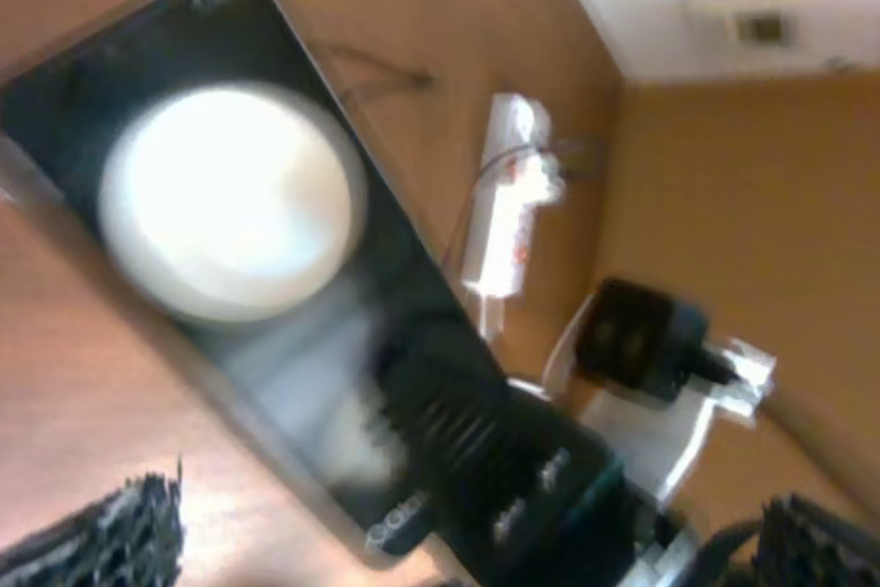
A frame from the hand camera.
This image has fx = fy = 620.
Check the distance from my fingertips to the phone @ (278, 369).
8.9 cm
